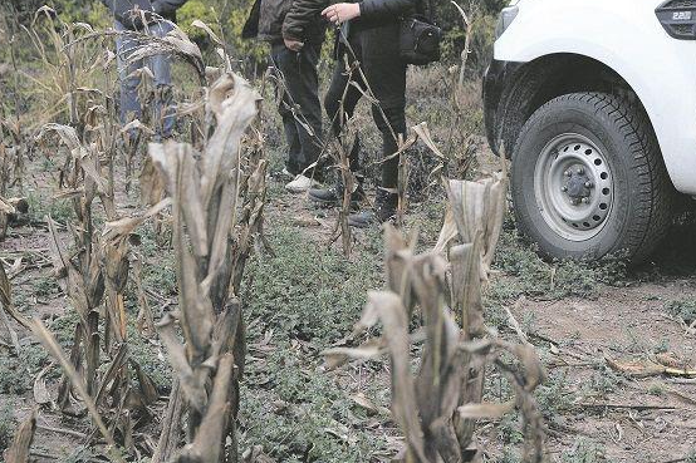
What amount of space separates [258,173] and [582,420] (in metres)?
1.29

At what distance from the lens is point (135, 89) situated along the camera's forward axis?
5542mm

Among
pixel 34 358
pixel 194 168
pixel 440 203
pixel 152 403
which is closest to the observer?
pixel 194 168

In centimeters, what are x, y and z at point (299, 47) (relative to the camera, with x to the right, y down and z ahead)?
(-27, -107, 576)

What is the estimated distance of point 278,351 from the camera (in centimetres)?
354

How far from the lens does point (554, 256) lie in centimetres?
459

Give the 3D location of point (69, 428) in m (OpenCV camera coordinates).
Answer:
(-0.79, 0.56, 3.03)

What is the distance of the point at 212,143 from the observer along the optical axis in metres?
1.65

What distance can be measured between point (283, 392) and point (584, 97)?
2.14m

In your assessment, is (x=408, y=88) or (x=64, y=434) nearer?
(x=64, y=434)

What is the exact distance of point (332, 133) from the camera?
5227 mm

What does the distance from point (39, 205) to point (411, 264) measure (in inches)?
173

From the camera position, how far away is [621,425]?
3.05 meters

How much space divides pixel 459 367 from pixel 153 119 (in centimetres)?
370

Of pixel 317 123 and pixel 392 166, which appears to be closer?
pixel 392 166

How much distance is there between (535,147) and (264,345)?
1765mm

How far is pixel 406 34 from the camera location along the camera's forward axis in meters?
5.07

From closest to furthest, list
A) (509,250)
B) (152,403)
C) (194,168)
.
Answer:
(194,168)
(152,403)
(509,250)

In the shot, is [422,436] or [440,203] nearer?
[422,436]

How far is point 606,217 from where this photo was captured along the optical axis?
14.7 feet

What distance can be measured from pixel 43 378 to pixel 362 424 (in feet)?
3.38

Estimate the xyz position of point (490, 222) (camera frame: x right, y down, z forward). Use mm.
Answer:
(257, -16, 1766)

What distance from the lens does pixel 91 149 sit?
296 cm
